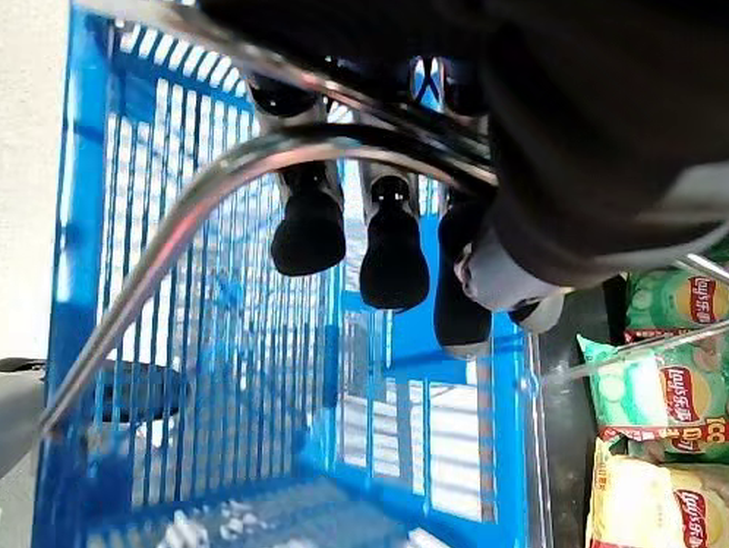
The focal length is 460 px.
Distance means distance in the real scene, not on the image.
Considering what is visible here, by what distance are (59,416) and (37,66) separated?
80.5 centimetres

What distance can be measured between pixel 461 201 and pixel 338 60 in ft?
0.157

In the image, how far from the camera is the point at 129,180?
0.251 metres

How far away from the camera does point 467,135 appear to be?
9.7 centimetres

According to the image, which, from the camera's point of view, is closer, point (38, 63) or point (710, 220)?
point (710, 220)

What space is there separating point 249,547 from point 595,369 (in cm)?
61.1

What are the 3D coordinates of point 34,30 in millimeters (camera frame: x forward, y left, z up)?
(780, 509, 374)

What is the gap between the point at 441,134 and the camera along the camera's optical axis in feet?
0.312

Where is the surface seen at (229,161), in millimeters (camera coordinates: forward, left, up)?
(92, 26, 21)

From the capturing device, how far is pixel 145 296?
0.120 metres

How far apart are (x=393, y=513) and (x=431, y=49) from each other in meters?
0.333

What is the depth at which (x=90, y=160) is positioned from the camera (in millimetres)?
190

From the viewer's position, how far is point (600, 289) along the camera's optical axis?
32.19 inches

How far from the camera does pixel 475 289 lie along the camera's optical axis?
0.106 m

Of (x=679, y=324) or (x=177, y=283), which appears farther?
(x=679, y=324)

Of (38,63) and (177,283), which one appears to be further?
(38,63)

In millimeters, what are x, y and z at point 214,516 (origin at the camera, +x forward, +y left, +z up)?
(271, 90, -146)

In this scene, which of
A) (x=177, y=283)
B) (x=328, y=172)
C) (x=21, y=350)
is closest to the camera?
(x=328, y=172)

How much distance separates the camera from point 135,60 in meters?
0.250

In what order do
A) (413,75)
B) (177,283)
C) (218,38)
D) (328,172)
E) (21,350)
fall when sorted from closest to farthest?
(218,38)
(413,75)
(328,172)
(177,283)
(21,350)

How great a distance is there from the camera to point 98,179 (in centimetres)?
19.3

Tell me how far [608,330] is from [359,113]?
846mm

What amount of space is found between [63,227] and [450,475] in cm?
27.4
